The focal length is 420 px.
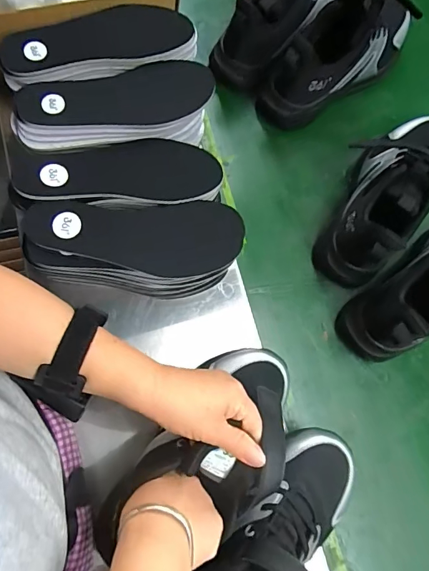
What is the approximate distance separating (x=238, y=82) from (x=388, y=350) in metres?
0.38

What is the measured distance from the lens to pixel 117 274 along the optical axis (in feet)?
1.36

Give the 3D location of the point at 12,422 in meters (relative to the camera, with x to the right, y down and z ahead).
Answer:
(-0.151, 0.102, 0.301)

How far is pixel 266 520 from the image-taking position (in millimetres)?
363

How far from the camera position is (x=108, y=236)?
0.40 metres

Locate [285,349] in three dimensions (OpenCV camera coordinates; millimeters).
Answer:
(81, 74, 510)

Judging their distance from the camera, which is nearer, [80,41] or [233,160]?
[80,41]

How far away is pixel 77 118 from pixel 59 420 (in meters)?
0.30

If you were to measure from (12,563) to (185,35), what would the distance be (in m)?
0.48

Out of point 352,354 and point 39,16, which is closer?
point 39,16

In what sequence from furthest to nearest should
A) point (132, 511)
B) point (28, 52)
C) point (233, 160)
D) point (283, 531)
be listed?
1. point (233, 160)
2. point (28, 52)
3. point (283, 531)
4. point (132, 511)

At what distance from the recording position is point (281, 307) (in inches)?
20.60

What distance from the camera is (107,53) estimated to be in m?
0.43

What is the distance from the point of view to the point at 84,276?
426mm

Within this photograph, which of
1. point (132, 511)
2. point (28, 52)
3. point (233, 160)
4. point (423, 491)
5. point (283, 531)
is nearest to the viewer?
point (132, 511)

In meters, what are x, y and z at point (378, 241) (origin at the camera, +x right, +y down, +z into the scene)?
(0.160, -0.044, 0.442)

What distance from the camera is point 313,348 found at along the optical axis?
51.9 centimetres

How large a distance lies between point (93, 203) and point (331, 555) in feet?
1.44

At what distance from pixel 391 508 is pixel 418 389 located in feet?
0.44

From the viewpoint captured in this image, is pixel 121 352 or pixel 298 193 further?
pixel 298 193

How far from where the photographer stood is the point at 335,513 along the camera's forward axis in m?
0.40

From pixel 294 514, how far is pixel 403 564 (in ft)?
0.61

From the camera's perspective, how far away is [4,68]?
1.333 feet
